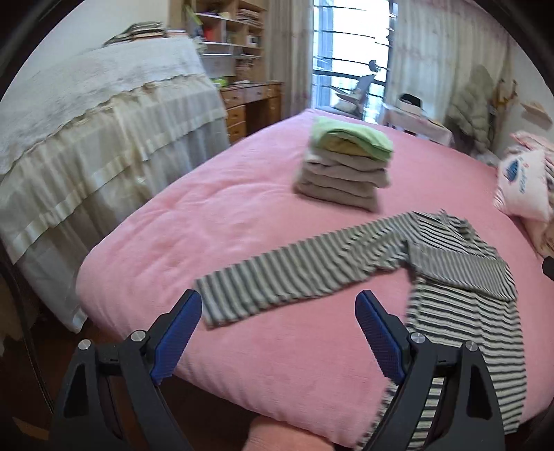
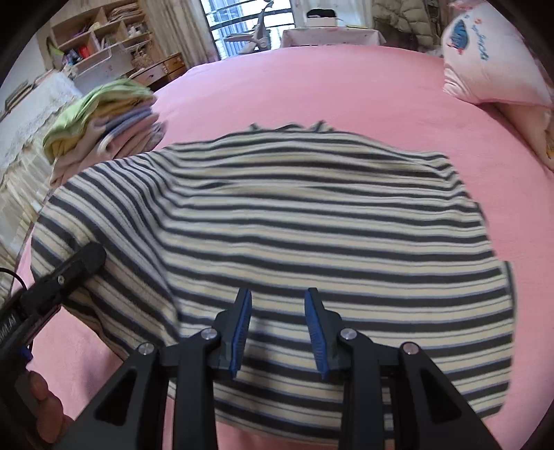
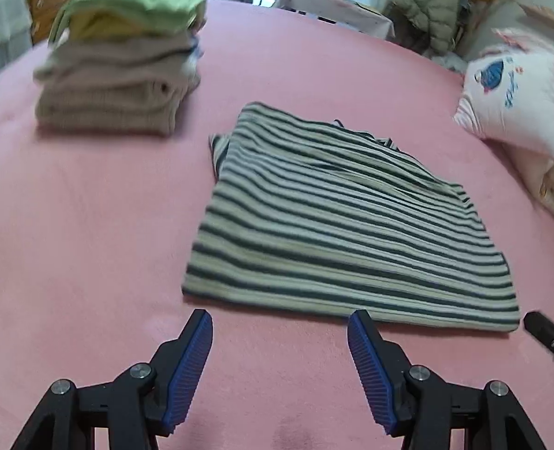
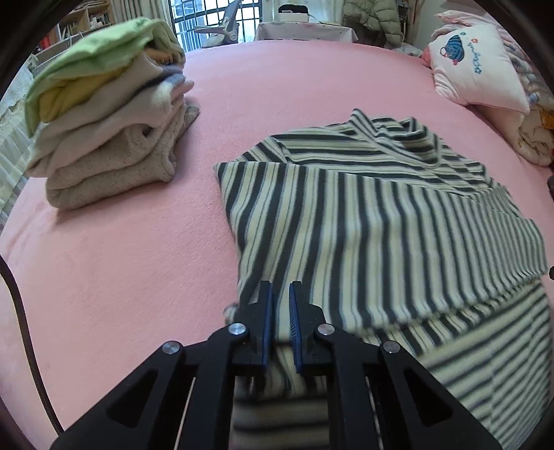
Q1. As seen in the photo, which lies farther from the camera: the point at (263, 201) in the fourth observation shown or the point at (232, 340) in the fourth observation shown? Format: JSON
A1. {"answer": "point at (263, 201) in the fourth observation shown"}

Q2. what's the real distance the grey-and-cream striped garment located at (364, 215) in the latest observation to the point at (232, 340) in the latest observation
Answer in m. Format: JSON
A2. {"answer_m": 0.138}

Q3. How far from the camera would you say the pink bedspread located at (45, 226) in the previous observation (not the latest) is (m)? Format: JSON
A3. {"answer_m": 0.225}

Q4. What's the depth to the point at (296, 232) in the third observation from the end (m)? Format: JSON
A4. {"answer_m": 0.179}

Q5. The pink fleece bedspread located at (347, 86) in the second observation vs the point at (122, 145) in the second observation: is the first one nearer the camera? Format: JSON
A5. {"answer": false}

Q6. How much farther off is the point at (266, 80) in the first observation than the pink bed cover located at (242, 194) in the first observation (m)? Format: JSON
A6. {"answer_m": 1.568}

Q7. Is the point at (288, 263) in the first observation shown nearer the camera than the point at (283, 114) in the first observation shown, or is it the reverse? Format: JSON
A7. {"answer": "point at (288, 263) in the first observation shown"}

